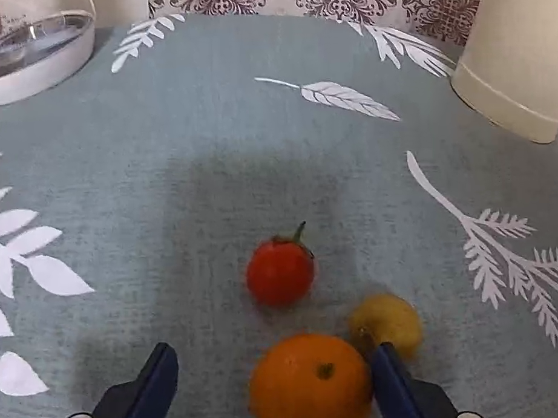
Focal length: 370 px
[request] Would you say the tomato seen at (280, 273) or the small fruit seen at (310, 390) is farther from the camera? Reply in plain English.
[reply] Of the tomato seen at (280, 273) and the small fruit seen at (310, 390), the more remote from the camera is the tomato.
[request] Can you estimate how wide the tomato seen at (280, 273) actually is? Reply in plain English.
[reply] To grasp the tomato seen at (280, 273), the gripper must open about 2.8 cm.
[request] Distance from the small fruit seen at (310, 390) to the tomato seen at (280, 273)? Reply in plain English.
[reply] The 3D distance between the tomato seen at (280, 273) and the small fruit seen at (310, 390) comes to 5.1 cm.
